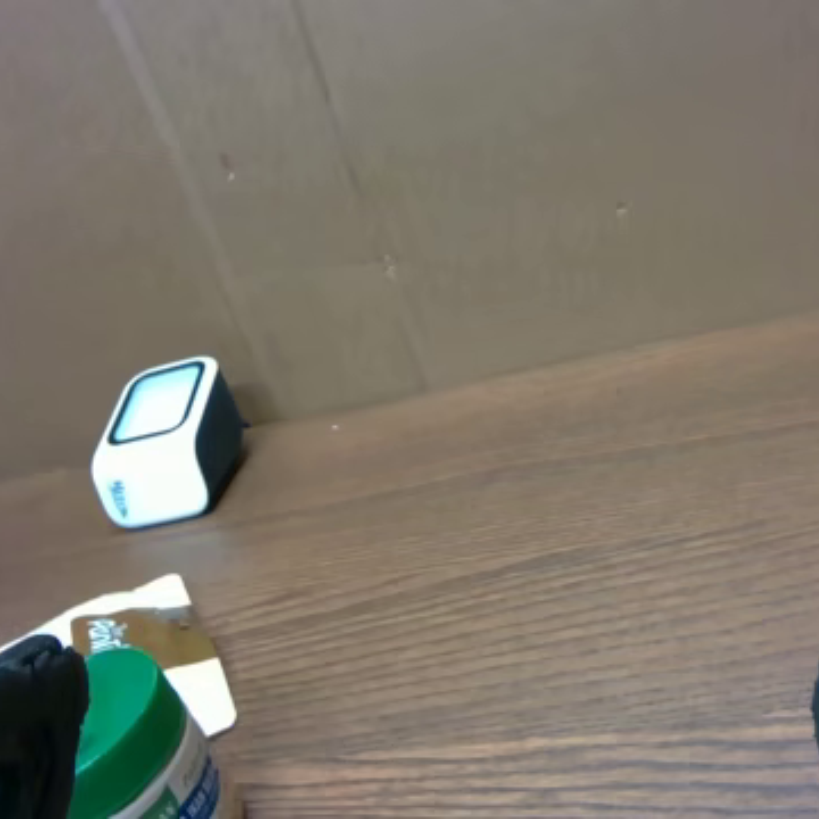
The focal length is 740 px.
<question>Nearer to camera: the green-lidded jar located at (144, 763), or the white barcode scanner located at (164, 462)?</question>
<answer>the green-lidded jar</answer>
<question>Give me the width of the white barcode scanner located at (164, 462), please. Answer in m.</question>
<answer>0.122 meters</answer>
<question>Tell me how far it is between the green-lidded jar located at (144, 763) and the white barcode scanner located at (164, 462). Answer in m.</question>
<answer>0.326 meters</answer>
